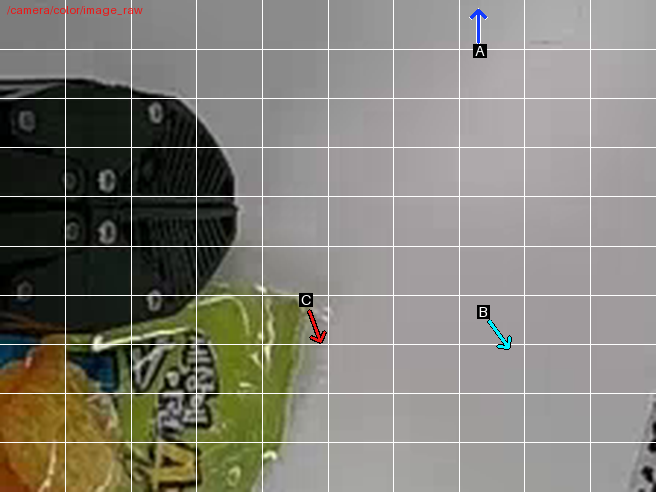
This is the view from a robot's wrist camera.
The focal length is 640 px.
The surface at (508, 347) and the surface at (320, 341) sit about 9.1cm from each other.
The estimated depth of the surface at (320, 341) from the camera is 24.7cm.
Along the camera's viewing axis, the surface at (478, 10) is 25.8cm out.
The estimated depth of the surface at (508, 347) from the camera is 28.2cm.
